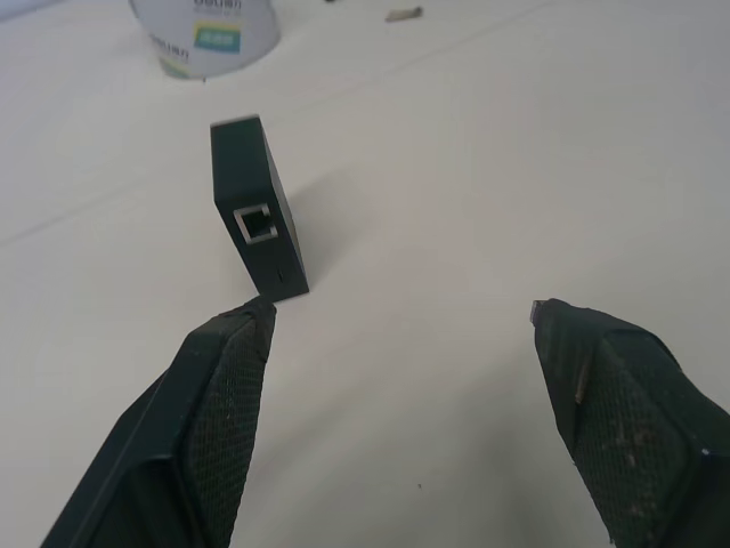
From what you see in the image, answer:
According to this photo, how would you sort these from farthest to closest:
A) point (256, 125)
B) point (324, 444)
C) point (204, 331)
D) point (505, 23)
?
point (505, 23), point (256, 125), point (324, 444), point (204, 331)

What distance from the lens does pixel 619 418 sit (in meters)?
0.07

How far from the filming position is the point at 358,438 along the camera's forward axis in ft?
0.39

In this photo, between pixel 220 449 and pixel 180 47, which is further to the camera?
pixel 180 47

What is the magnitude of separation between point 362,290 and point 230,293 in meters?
0.05

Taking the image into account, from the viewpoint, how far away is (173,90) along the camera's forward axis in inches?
11.72

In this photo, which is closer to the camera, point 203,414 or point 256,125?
point 203,414

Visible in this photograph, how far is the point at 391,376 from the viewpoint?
0.14 meters

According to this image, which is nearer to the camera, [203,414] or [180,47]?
[203,414]

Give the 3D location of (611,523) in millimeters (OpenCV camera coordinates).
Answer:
(38, 39, 69)

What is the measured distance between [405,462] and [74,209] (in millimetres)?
218

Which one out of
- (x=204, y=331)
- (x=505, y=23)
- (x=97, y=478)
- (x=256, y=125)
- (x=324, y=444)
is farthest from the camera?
(x=505, y=23)

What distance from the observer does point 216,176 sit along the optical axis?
0.15 m

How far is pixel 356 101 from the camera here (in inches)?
10.17

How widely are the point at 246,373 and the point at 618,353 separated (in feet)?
0.20

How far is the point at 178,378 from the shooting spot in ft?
0.22

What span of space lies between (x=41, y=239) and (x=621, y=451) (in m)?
0.26

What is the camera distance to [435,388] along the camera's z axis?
0.13 m

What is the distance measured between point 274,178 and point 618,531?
0.435ft

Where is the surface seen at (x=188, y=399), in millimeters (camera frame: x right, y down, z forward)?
(-25, 17, 63)

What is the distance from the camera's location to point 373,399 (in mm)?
129

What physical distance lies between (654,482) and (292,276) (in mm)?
128

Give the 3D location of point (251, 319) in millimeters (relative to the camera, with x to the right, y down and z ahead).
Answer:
(-22, 8, 88)
